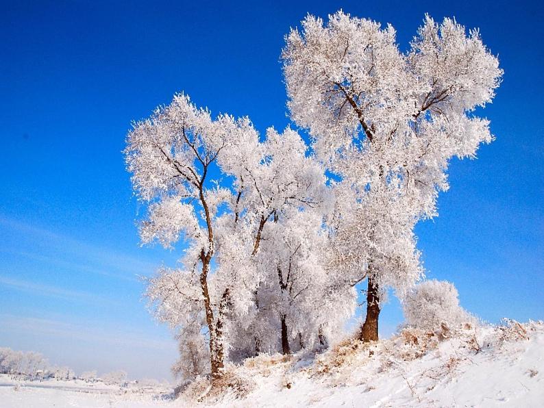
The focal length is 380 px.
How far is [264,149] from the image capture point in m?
23.4

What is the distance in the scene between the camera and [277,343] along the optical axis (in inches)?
1020

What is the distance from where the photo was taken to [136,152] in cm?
1881

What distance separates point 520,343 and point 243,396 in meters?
9.63

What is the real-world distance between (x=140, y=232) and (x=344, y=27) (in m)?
12.7

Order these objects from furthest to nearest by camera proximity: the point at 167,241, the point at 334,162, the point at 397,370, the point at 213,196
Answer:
the point at 213,196
the point at 167,241
the point at 334,162
the point at 397,370

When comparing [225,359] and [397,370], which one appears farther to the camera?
[225,359]

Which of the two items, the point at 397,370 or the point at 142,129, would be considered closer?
the point at 397,370

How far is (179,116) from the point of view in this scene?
62.6 feet

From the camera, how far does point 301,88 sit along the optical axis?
16094 mm

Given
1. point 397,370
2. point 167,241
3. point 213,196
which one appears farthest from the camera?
point 213,196

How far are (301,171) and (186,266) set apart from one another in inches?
336

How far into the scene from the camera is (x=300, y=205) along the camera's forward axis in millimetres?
22969

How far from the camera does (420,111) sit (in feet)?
49.6

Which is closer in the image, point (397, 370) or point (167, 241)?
point (397, 370)

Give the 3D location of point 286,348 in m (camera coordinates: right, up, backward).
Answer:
(0.89, -9.14, -24.27)

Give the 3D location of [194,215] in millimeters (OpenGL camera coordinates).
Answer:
(-3832, -591, -18953)

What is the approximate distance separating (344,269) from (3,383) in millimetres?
19587

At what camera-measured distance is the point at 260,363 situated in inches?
658

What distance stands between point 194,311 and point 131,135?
9447 millimetres

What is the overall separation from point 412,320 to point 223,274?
2907cm

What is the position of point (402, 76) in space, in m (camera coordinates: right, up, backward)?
(4.99, 4.88, -14.70)

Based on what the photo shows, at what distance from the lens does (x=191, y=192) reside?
1994 centimetres
